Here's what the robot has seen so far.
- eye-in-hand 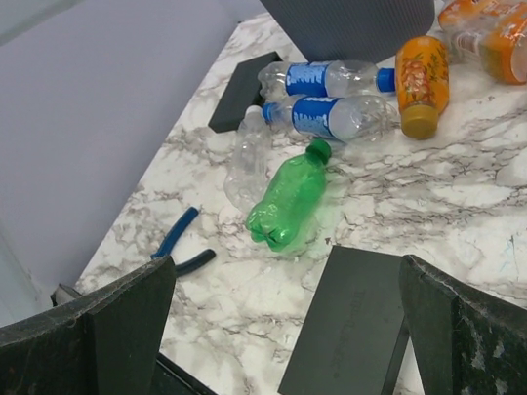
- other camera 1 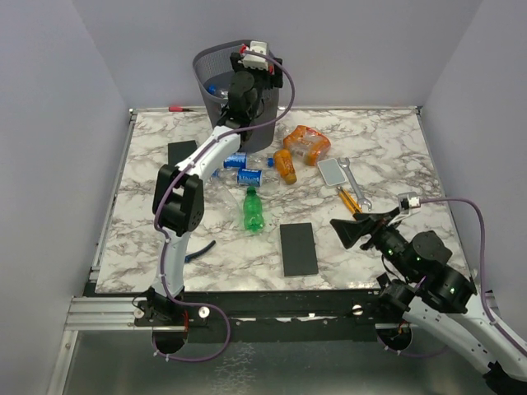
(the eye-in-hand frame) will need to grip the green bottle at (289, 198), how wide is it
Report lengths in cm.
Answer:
6.2
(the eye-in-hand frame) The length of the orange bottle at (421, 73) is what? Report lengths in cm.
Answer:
12.3
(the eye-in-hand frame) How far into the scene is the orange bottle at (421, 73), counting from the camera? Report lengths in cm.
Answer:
42.1
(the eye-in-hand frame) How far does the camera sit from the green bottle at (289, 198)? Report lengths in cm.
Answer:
44.4
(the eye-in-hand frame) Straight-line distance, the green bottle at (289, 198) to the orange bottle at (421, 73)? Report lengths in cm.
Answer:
20.2
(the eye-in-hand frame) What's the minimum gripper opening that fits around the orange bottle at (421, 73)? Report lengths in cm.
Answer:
6.2
